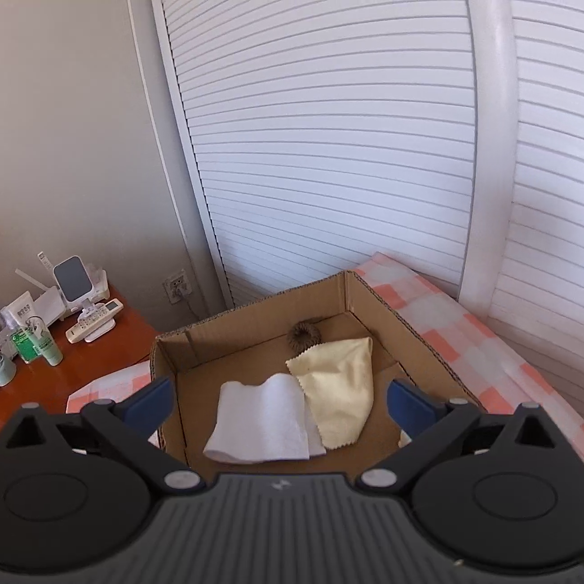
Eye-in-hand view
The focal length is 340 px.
the open cardboard box at <388, 310>–the white cloth at <262, 422> distance (cm) = 17.0
the pale yellow cloth at <341, 391> width, estimated (cm) = 7.0
real distance the wooden bedside table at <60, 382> to the pale yellow cloth at <341, 391> (cm) = 49.6
the white cloth at <262, 422> depth (from camera) (cm) = 30.1
